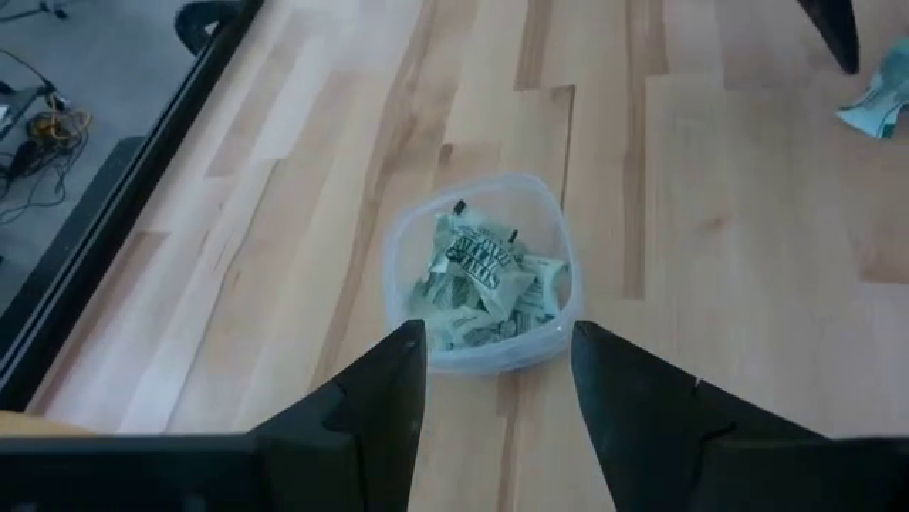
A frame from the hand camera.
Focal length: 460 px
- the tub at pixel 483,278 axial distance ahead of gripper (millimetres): 85
